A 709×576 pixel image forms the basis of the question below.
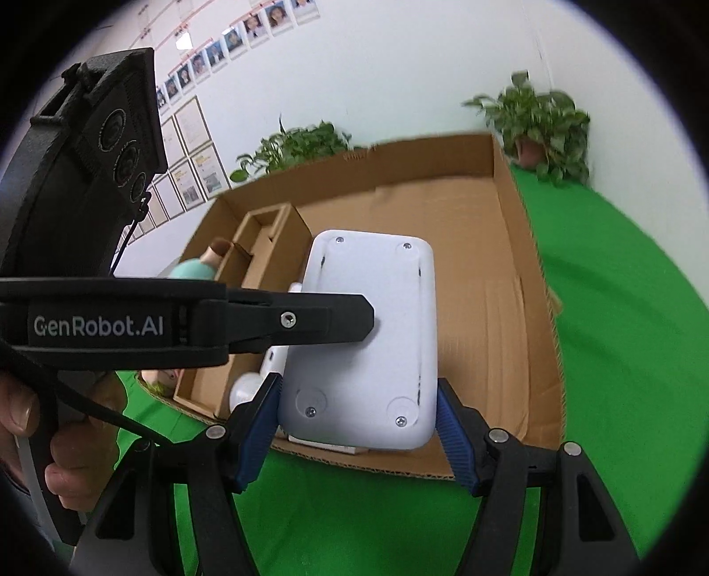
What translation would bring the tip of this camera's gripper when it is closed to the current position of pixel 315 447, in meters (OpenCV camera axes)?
(-0.032, 0.075, 0.069)

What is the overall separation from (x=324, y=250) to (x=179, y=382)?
237 millimetres

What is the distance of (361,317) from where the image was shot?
4.47 inches

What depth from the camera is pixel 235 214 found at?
0.452m

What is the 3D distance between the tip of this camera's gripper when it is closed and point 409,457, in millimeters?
102

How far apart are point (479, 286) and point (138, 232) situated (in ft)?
8.443

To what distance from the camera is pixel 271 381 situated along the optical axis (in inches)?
4.21

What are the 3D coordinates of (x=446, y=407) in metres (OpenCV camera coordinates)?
(0.035, 0.038, 0.096)

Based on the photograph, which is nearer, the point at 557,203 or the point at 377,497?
the point at 377,497

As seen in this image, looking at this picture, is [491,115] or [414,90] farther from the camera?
[414,90]

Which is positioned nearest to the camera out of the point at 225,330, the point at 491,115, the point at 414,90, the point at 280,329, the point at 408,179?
the point at 225,330

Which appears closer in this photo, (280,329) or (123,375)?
(280,329)

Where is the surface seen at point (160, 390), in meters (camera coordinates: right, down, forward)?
(-0.232, 0.098, 0.256)

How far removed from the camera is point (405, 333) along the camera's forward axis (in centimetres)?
11.9

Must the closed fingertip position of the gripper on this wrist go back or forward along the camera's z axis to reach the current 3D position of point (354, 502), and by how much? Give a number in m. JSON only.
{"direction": "forward", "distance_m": 0.051}

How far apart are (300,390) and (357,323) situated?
37 mm

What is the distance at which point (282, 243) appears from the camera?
30.8 centimetres

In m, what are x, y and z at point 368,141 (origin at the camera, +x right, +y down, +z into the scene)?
(0.056, -0.684, 0.968)

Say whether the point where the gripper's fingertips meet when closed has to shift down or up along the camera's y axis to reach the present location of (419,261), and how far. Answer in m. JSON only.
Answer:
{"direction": "up", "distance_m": 0.061}

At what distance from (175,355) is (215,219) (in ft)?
1.463

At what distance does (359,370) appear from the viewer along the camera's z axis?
0.113 m

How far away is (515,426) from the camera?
0.180 metres

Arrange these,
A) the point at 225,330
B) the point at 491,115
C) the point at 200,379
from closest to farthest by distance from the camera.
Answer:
the point at 225,330, the point at 200,379, the point at 491,115

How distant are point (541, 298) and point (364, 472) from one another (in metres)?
0.198

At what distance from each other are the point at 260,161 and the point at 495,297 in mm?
1112

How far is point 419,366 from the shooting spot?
0.112 m

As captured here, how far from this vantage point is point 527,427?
0.567ft
